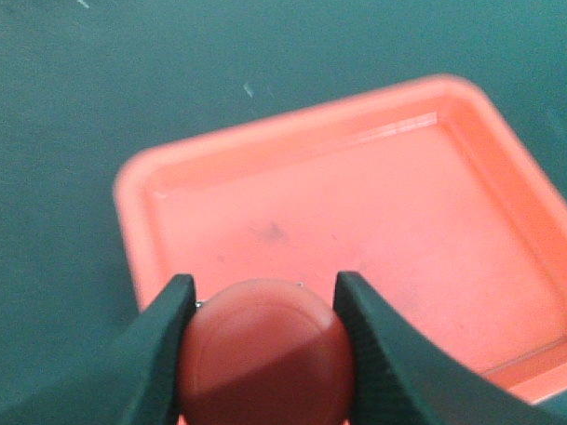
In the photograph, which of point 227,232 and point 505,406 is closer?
point 505,406

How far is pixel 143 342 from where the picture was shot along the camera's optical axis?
8.5cm

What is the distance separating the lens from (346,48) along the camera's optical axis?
49.3cm

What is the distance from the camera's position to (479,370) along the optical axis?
0.34 metres

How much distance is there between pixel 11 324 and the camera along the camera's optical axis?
0.34 m

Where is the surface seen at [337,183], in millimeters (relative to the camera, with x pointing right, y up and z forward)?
(48, 26, 410)

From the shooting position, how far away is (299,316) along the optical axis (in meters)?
0.10

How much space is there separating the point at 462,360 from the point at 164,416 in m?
0.33

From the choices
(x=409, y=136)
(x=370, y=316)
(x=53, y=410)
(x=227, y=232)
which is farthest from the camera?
(x=409, y=136)

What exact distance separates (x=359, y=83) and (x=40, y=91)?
31.7 centimetres

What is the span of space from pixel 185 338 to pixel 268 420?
0.077 ft

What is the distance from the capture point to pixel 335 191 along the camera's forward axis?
0.41 metres

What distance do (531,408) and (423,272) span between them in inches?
12.61

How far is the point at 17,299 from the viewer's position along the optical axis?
34.4 centimetres

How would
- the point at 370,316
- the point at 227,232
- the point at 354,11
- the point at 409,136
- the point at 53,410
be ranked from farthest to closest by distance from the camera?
the point at 354,11 > the point at 409,136 > the point at 227,232 > the point at 370,316 > the point at 53,410

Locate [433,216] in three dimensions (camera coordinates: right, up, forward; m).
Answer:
(0.130, -0.003, 0.404)

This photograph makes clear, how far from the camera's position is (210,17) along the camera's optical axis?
50.1cm

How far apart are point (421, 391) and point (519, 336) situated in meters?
0.34

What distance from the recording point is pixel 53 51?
0.46 metres

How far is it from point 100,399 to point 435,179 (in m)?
0.40

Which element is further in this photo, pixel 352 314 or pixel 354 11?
pixel 354 11

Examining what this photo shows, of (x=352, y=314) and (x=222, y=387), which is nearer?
(x=222, y=387)

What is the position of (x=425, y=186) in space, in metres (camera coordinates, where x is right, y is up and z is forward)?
(0.127, 0.024, 0.417)
